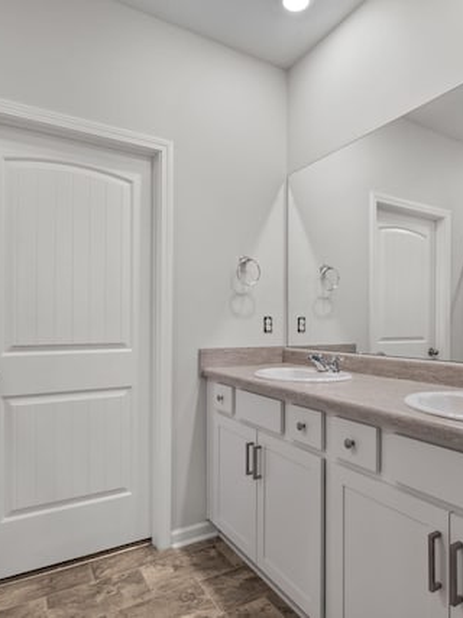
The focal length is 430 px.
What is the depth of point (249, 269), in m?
2.371
